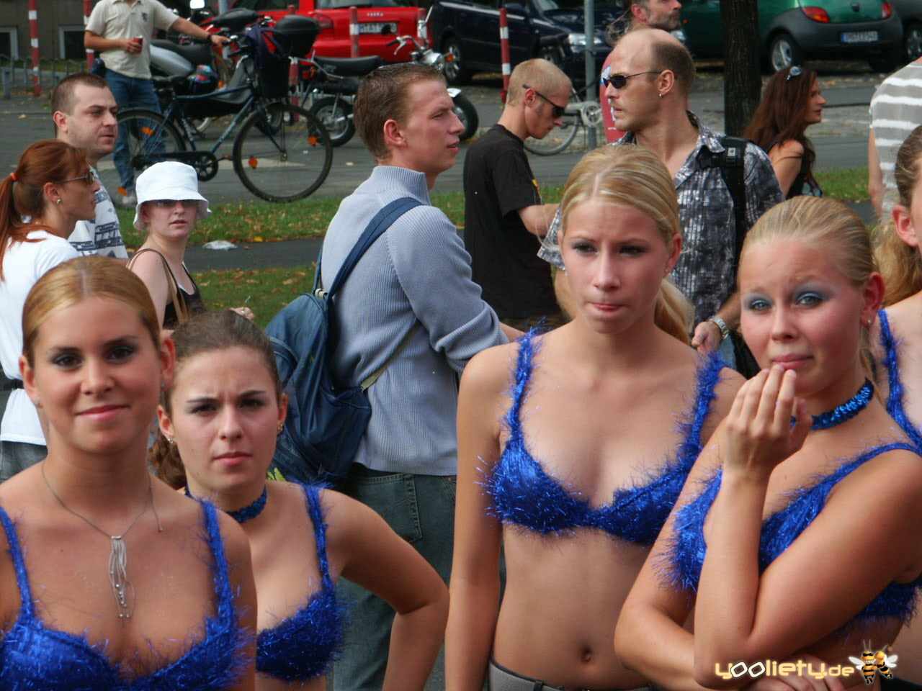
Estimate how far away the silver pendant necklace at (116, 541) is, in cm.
482.0
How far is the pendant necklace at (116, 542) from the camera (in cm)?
482.0
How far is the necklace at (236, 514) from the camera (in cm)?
538.0
